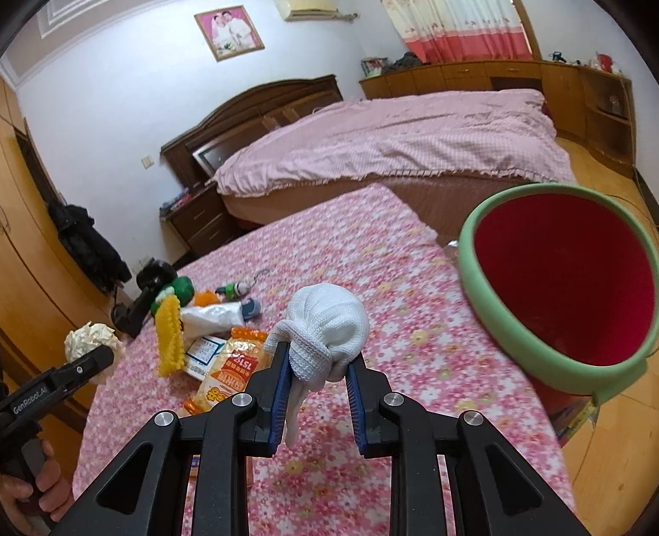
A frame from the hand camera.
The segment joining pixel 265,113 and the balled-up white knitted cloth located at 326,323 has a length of 255 cm.
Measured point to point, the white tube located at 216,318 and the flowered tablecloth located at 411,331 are 19 cm apart.
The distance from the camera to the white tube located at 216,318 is 26 cm.
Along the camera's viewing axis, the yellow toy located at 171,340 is 22 cm out.
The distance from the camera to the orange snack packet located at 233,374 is 19 cm.
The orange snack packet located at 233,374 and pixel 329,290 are 13 cm apart.
